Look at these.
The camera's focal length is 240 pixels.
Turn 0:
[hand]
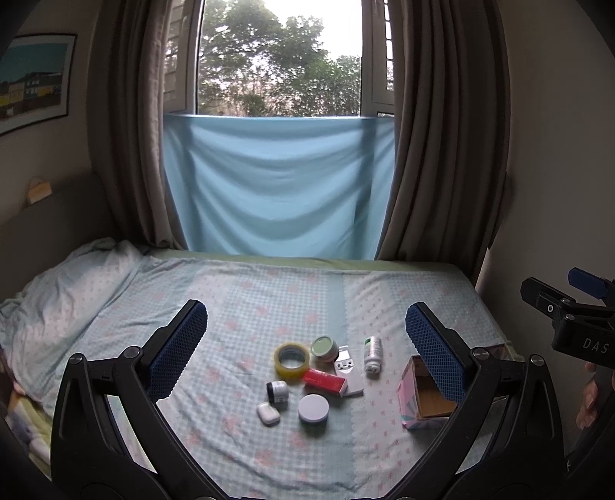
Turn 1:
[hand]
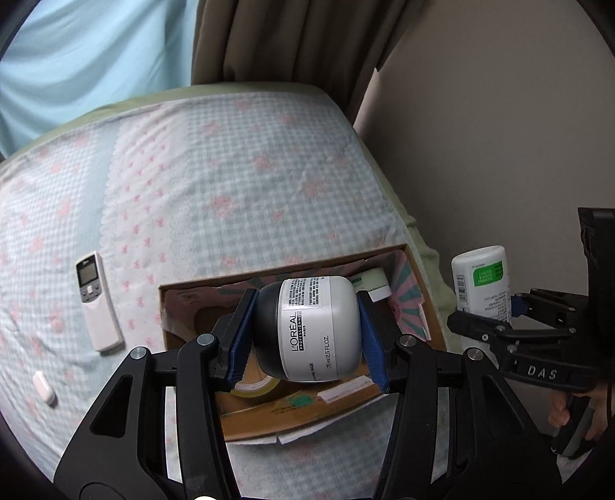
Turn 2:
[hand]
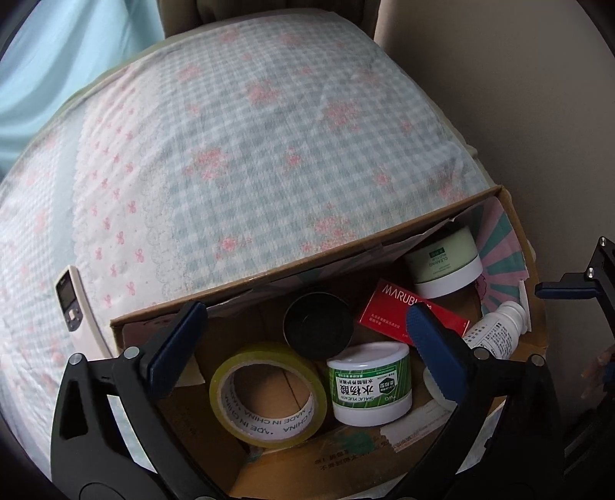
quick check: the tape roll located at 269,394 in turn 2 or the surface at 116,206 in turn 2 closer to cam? Closer: the tape roll located at 269,394 in turn 2
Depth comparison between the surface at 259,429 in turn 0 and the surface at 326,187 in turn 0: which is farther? The surface at 326,187 in turn 0, it's more distant.
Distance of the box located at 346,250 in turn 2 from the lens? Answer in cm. Maybe 12.9 centimeters.
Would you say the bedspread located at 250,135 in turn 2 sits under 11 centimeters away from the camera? No.
